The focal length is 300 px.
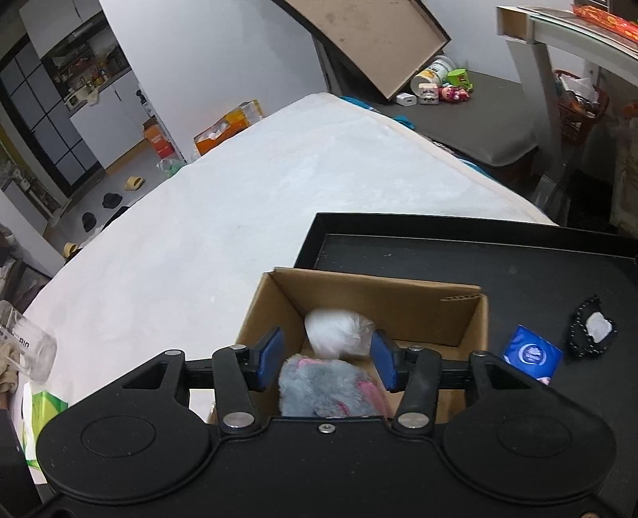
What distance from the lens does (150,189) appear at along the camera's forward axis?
147.4cm

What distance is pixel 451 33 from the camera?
1.934 feet

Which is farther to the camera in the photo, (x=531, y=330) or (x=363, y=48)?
(x=363, y=48)

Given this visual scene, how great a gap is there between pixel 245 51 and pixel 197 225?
1.172 metres

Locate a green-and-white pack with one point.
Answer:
[40,410]

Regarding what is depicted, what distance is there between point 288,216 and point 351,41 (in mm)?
433

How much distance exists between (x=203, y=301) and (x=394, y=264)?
0.220 meters

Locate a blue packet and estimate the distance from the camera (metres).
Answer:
(530, 354), 0.185 metres

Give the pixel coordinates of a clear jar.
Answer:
(23, 346)

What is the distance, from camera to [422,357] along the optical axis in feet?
0.293

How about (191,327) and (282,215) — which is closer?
(191,327)

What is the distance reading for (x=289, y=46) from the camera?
3.851 ft

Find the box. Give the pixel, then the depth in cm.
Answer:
[398, 307], 18.9 cm

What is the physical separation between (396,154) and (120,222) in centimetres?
55.8

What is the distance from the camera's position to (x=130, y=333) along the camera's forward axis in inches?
12.97

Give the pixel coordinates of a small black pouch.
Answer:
(594, 328)

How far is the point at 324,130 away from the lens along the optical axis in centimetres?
48.1

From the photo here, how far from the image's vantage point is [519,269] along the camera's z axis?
24.6cm

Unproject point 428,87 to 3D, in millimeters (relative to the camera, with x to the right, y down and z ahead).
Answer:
(211, -370, 511)

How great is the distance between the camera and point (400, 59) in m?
0.540

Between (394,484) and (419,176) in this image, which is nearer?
(394,484)

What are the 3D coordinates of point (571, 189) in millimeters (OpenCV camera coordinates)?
(576, -180, 507)

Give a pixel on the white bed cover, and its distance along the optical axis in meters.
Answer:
[223,215], 0.417 meters
